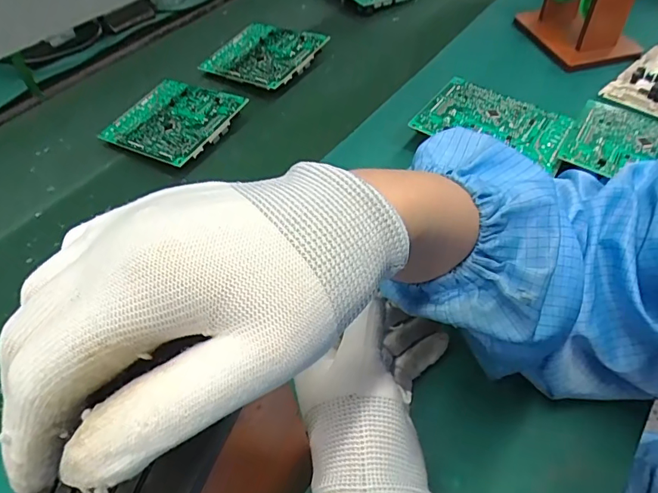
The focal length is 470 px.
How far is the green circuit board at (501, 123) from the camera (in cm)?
47.6
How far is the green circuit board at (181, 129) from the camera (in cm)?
55.4
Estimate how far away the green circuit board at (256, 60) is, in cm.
63.8
